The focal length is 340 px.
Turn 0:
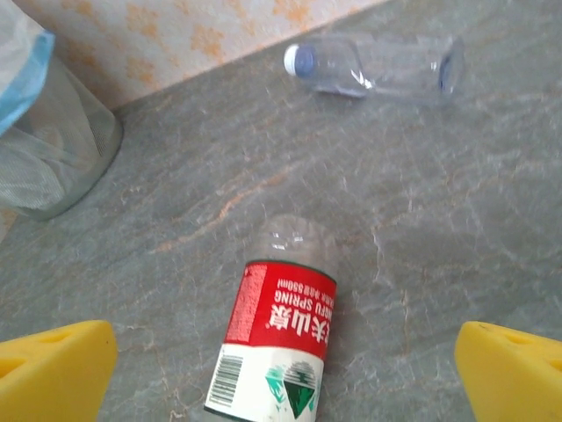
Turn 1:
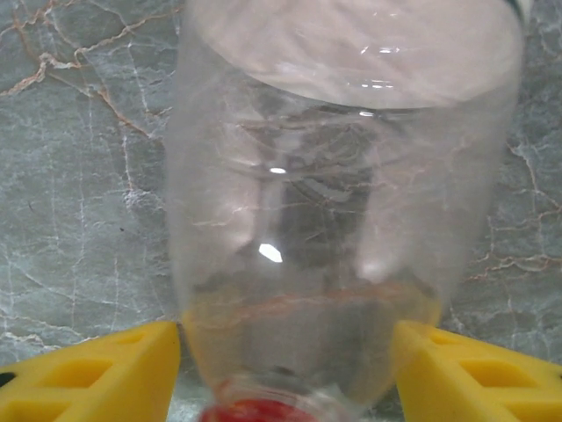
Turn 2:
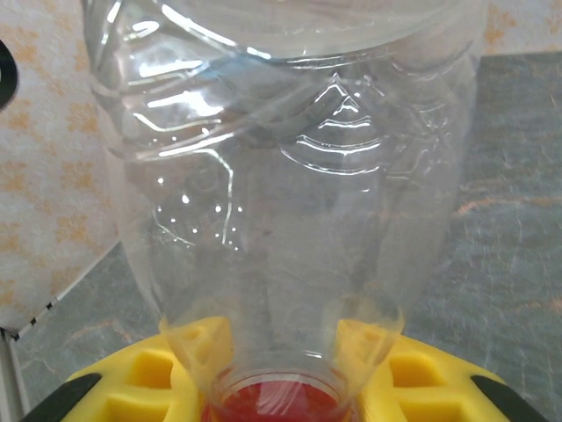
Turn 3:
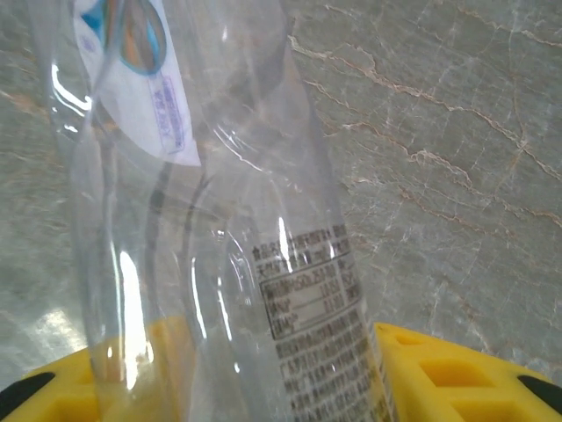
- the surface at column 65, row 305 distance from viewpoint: 23 cm
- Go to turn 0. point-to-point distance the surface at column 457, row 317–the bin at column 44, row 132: 51 cm
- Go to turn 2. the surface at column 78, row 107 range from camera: 54 cm
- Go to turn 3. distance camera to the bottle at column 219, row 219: 23 cm
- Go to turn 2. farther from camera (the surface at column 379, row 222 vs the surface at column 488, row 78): The surface at column 488, row 78
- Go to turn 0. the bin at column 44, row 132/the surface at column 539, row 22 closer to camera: The surface at column 539, row 22
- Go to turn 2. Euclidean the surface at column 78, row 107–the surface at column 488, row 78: 60 cm
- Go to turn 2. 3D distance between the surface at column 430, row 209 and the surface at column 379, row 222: 5 cm
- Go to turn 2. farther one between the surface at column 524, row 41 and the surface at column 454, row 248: The surface at column 524, row 41
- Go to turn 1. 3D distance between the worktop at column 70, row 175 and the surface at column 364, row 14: 10 cm
